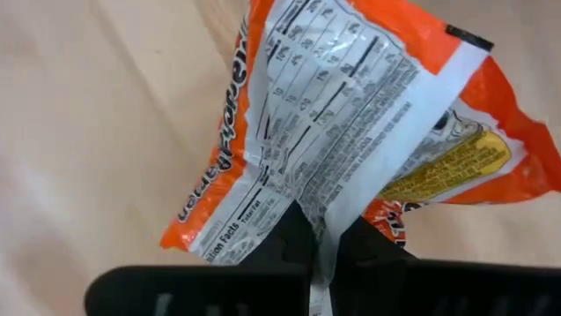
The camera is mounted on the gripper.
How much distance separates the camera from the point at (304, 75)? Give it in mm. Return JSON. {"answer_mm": 78}
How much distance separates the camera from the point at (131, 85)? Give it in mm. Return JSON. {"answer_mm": 141}
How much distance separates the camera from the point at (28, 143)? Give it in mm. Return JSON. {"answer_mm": 145}
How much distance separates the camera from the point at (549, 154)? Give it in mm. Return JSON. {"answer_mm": 90}
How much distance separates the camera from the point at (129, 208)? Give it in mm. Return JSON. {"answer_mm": 153}
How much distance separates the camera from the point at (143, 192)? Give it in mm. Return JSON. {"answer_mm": 152}
